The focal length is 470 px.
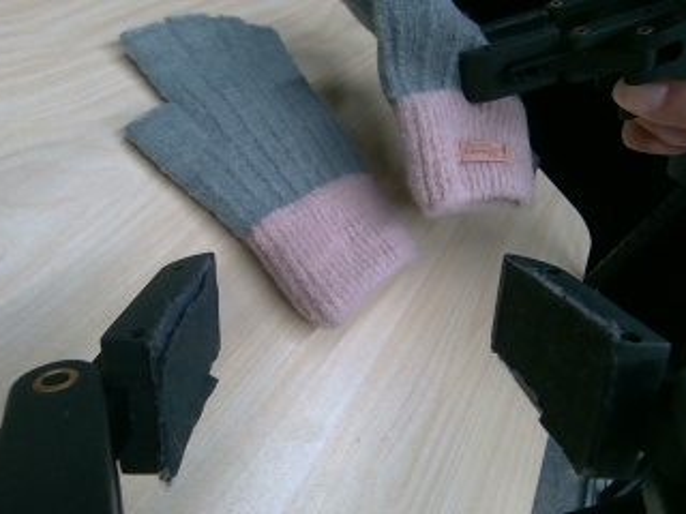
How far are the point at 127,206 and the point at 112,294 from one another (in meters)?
0.036

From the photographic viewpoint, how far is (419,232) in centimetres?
26.4

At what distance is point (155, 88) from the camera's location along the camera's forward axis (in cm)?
20.2

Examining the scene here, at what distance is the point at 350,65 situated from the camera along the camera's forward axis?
29.8cm

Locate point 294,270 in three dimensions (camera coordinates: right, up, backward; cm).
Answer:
(-1.9, -0.5, -18.2)

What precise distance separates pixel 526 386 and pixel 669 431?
0.026m

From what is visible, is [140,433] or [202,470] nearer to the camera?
[140,433]

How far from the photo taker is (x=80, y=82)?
0.182 m

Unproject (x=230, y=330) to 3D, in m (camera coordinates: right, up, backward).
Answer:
(-0.043, -0.028, -0.174)

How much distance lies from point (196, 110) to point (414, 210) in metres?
0.131

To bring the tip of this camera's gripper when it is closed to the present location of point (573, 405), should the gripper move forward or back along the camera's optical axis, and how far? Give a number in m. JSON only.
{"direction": "back", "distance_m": 0.035}

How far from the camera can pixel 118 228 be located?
166mm

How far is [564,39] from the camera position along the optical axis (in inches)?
7.63

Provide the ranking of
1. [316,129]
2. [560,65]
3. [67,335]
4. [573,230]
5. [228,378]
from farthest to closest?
[573,230]
[316,129]
[560,65]
[228,378]
[67,335]

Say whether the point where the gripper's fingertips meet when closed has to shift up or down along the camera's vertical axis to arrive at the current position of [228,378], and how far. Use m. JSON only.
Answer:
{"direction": "down", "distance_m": 0.036}

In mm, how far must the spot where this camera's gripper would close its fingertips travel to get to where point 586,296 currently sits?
50

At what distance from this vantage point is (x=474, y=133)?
21.6 cm

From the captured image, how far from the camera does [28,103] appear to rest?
0.545 feet

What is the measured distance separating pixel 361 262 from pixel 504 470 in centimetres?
12.2

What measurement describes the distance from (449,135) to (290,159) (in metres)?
0.071

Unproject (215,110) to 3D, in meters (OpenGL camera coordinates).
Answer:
(-0.057, 0.066, -0.205)

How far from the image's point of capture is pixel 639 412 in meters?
0.072

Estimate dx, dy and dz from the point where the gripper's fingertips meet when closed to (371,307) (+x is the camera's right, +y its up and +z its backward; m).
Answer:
(0.010, -0.016, -0.106)

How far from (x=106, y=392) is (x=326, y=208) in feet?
0.501

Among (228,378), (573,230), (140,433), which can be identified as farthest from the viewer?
(573,230)

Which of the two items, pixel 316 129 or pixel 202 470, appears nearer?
pixel 202 470

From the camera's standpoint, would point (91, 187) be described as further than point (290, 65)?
No
